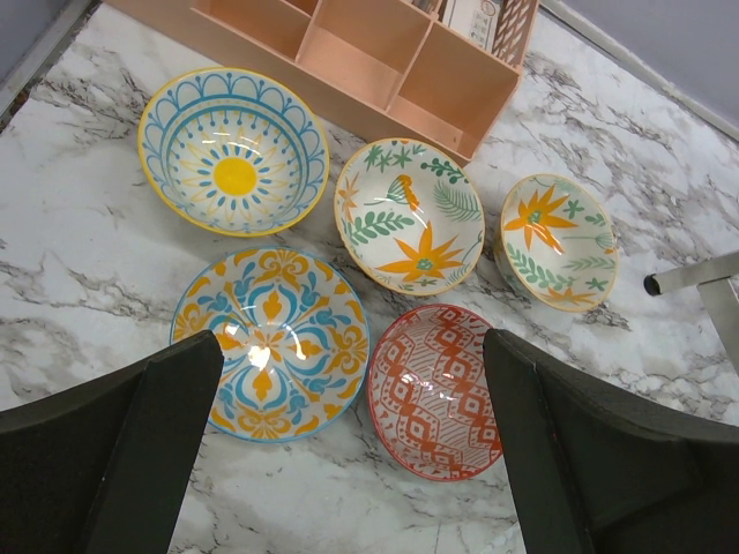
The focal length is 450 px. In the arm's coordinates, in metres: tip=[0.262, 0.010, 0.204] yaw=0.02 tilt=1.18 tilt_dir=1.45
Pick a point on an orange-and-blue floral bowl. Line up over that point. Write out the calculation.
Orange-and-blue floral bowl: pixel (285, 317)
Spot straight below the gripper: (273, 379)
Error right in the picture: about 0.006 m
Error up in the picture: about 0.045 m
Picture right, in the arm's axes = (cos(yaw), sin(yaw)) = (cos(0.02), sin(0.02)) = (1.000, 0.020)
Picture up, in the arm's axes = (-sin(yaw), cos(yaw)) = (-0.020, 1.000)
Move = error right * picture right + error up * picture up = 0.006 * (1.000, 0.020) + 0.045 * (-0.020, 1.000) = (0.005, 0.045) m
New position = tip + move = (0.262, 0.010) + (0.005, 0.045) = (0.267, 0.055) m
Distance to move = sqrt(0.005^2 + 0.045^2) = 0.045 m
Lined up before moving (within 0.02 m)? 0.045 >= 0.02, so no
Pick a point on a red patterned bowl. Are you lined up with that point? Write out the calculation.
Red patterned bowl: pixel (427, 389)
Spot straight below the gripper: (273, 379)
Error right in the picture: about 0.120 m
Error up in the picture: about -0.004 m
Picture right, in the arm's axes = (cos(yaw), sin(yaw)) = (cos(0.02), sin(0.02)) = (1.000, 0.020)
Picture up, in the arm's axes = (-sin(yaw), cos(yaw)) = (-0.020, 1.000)
Move = error right * picture right + error up * picture up = 0.120 * (1.000, 0.020) + (-0.004) * (-0.020, 1.000) = (0.120, -0.002) m
New position = tip + move = (0.262, 0.010) + (0.120, -0.002) = (0.382, 0.008) m
Distance to move = sqrt(0.120^2 + (-0.002)^2) = 0.120 m
Lined up (within 0.02 m)? 0.120 >= 0.02, so no
